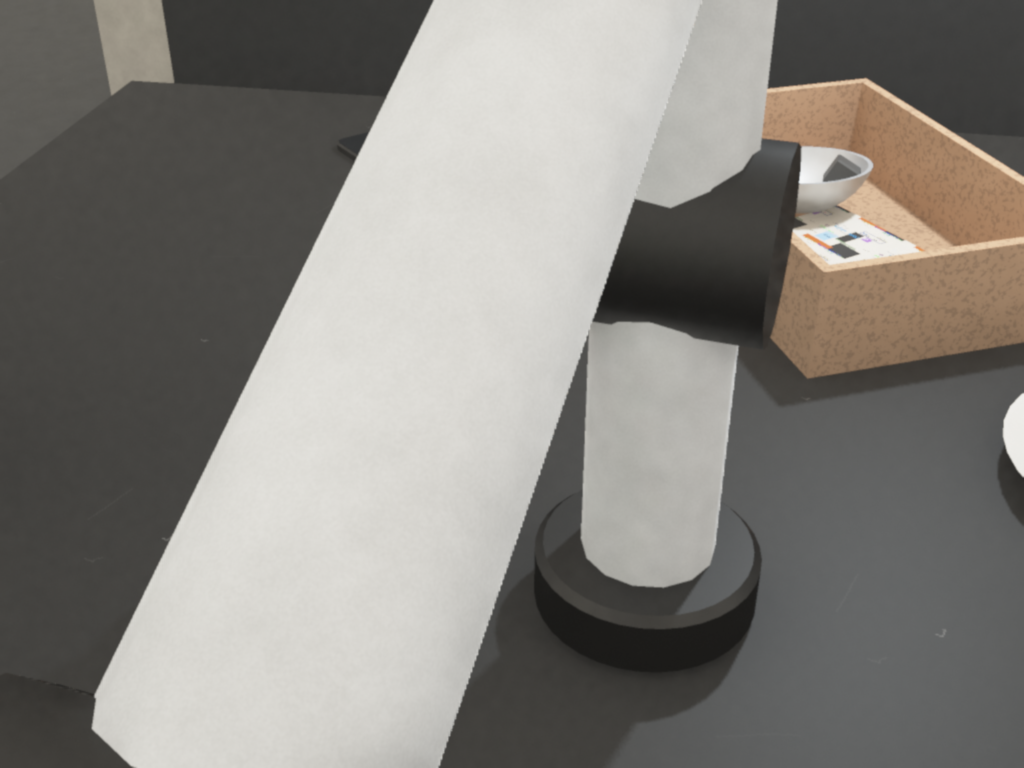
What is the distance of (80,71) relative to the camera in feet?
10.521

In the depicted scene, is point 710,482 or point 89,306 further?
point 89,306

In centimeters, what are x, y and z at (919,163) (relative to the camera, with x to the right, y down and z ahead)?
(31.6, -17.1, 94.5)

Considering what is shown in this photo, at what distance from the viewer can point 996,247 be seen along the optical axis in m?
0.753

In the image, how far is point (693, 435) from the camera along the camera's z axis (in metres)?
0.512

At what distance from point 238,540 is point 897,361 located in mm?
641

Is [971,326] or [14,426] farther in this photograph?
[971,326]

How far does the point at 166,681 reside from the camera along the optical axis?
200mm

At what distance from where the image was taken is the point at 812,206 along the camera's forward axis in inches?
34.72

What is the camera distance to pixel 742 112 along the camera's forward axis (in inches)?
17.26

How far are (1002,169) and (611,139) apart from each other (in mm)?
676

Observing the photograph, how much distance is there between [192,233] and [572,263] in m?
0.741

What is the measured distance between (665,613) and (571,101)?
0.327 metres

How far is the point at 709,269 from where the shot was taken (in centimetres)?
45.1

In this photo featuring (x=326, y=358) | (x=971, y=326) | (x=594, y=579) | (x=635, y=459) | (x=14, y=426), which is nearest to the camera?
(x=326, y=358)

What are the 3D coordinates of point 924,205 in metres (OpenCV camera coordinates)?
(0.320, -0.139, 0.947)

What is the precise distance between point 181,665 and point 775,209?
11.99 inches

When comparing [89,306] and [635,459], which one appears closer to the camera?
[635,459]

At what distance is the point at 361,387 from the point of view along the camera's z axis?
8.81 inches

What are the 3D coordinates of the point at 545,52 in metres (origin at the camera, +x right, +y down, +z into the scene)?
(0.007, -0.072, 0.264)

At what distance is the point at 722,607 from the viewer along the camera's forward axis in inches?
21.50

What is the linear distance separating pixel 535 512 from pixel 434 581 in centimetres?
44.1

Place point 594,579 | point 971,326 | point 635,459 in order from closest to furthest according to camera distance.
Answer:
1. point 635,459
2. point 594,579
3. point 971,326
